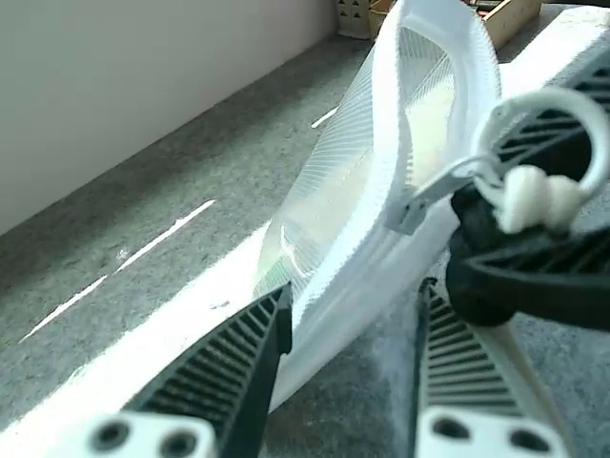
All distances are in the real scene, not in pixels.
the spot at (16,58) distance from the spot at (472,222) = 452 mm
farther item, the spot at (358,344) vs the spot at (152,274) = The spot at (152,274)
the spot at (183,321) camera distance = 310 mm
